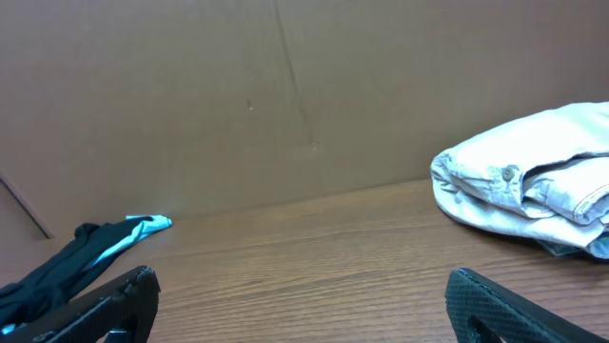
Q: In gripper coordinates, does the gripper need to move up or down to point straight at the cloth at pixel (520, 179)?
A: down
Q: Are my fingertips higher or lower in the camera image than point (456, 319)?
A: higher
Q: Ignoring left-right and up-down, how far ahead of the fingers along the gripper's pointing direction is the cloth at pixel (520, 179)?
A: 23.3 cm
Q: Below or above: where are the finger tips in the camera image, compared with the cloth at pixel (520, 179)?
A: below
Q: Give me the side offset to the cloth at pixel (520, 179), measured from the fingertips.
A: 24.0 cm right
